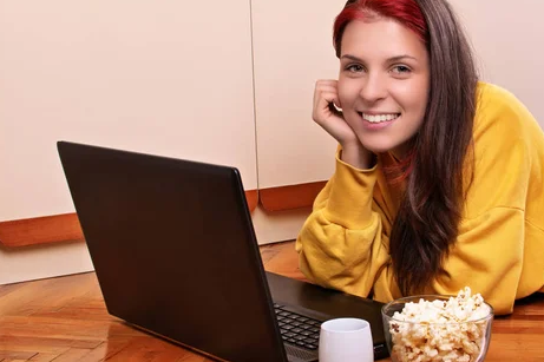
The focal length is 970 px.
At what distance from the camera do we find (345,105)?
6.27 ft

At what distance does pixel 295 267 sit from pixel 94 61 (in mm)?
718

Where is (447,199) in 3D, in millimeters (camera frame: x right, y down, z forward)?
(331, 36, 1825)

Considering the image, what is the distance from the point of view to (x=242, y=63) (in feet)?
8.68

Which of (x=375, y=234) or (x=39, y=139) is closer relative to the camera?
(x=375, y=234)

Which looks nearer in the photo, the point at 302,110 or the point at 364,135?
the point at 364,135

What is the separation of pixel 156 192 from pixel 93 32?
37.8 inches

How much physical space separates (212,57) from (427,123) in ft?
3.01

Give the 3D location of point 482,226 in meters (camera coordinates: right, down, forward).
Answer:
(0.39, 0.09, 1.81)

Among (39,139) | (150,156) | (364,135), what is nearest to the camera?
(150,156)

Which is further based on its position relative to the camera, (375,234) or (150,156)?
(375,234)

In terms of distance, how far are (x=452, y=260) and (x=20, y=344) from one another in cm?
83

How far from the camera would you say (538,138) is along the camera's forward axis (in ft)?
6.27

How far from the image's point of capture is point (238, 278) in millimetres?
1492

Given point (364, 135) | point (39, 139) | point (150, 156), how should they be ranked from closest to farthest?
1. point (150, 156)
2. point (364, 135)
3. point (39, 139)

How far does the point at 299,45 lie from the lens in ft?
8.98

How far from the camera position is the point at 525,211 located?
6.38ft

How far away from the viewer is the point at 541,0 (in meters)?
3.19

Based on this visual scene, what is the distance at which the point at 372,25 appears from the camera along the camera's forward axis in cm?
182

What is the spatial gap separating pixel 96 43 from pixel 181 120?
1.00 feet

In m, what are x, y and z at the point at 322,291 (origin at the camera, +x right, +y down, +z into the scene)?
(0.10, 0.23, 1.98)

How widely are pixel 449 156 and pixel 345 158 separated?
0.69ft

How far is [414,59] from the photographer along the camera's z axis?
71.0 inches
